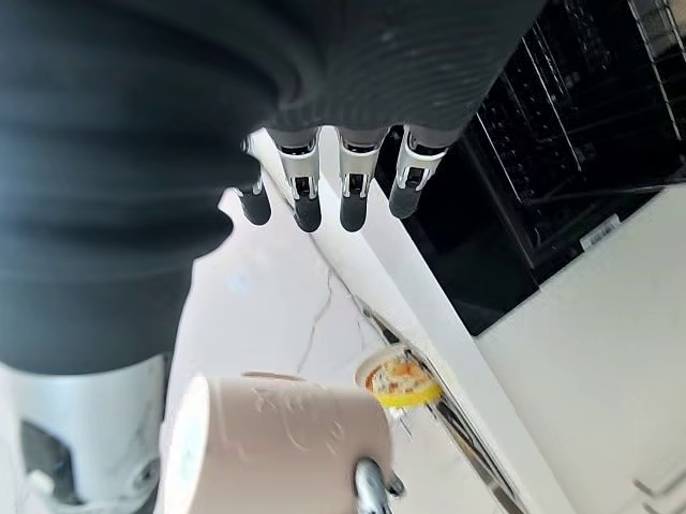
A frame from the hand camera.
What's the z-distance of the spot at pixel x=538, y=284 from the camera?
[1] 8 cm [2] 25 cm [3] 14 cm [4] 43 cm
[4] 43 cm
Depth-wise, the spot at pixel x=413, y=304 or the spot at pixel x=423, y=123: which comes first?
[1] the spot at pixel x=413, y=304 [2] the spot at pixel x=423, y=123
[2] the spot at pixel x=423, y=123
Distance from the spot at pixel x=413, y=371 to the spot at pixel x=538, y=284?
[1] 41 cm [2] 65 cm [3] 26 cm [4] 103 cm
[3] 26 cm
Tell me how far into the scene the spot at pixel x=595, y=438 sits, measured from the camera.
[1] 52 cm [2] 15 cm [3] 28 cm [4] 8 cm
[1] 52 cm
Length of the straight line joining the spot at pixel x=595, y=438 and the spot at pixel x=313, y=334?
[1] 46 cm [2] 93 cm [3] 32 cm [4] 65 cm
[4] 65 cm
